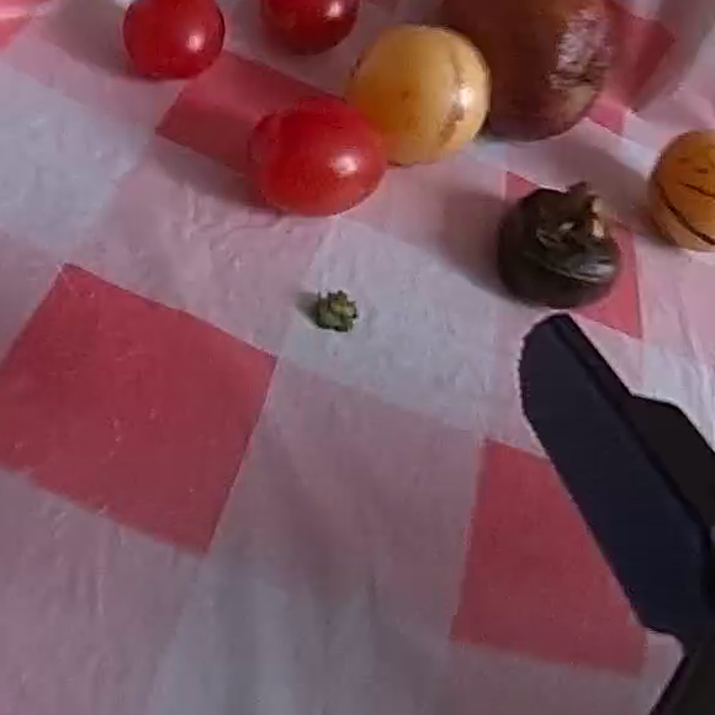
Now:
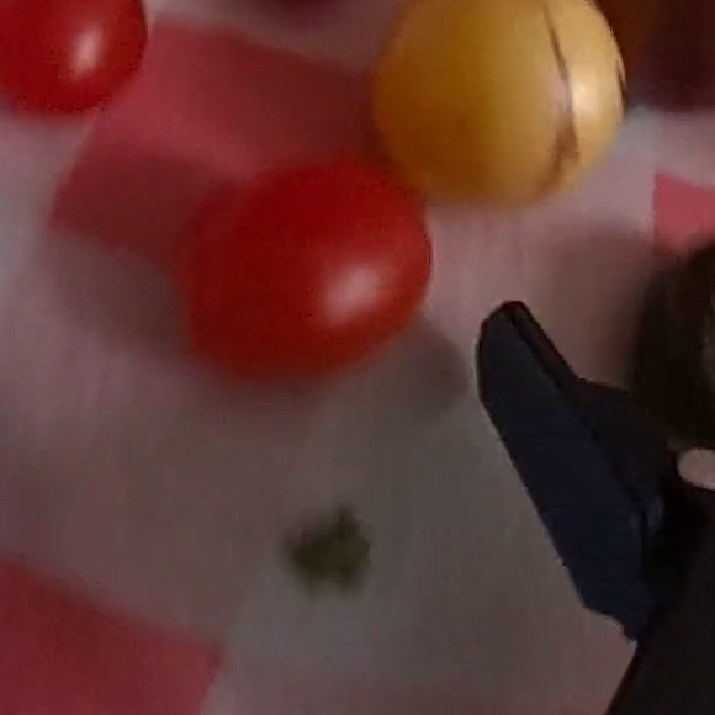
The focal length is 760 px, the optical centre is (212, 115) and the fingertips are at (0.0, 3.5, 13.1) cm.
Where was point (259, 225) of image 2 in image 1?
[295, 123]
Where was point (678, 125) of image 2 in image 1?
[522, 148]
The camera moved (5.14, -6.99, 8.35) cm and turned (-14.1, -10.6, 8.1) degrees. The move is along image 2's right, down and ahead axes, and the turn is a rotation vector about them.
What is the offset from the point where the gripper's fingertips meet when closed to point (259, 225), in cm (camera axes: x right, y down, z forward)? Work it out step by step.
Match in image 1: (295, 123)
Lens distortion: small
With the camera's turn undone = (295, 123) rotated by (14.1, 10.6, -8.1) degrees = (434, -94)
Disparity in y = -94 - 225 = -319 px
Pixels from centre = -94 - 115 = -209 px
Depth = (focal length * move down - pixels from centre * move ahead) / disparity = (760 * (-6.99) - (-209) * 8.35) / (-319) = (-5312.4 - (-1745.15)) / (-319) = -3567.25 / (-319) = 11.2 cm
Right of the camera = (x - centre x) * depth / focal length = (259 - 212) * 11.2 / 760 = 0.7 cm
Down from the camera = (y - centre y) * depth / focal length = (225 - 115) * 11.2 / 760 = 1.6 cm
Offset = (right, down, depth) - fingertips = (0.7, 1.6, 11.2) - (0.0, 3.5, 13.1) = (0.7, -1.9, -1.9) cm
Between the fingers? no
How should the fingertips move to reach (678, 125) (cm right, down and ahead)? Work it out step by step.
Match in image 1: (522, 148)
Lens distortion: large, but it has little effect on this depth
With the camera's turn undone = (522, 148) rotated by (14.1, 10.6, -8.1) degrees = (702, -109)
Disparity in y = -109 - 125 = -234 px
Pixels from centre = -109 - 115 = -224 px
Depth = (focal length * move down - pixels from centre * move ahead) / disparity = (760 * (-6.99) - (-224) * 8.35) / (-234) = (-5312.4 - (-1870.4)) / (-234) = -3442 / (-234) = 14.7 cm
Right of the camera: about 10.4 cm
Down from the camera: about 0.2 cm
Offset = (right, down, depth) - fingertips = (10.4, 0.2, 14.7) - (0.0, 3.5, 13.1) = (10.4, -3.3, 1.6) cm
Between the fingers? no
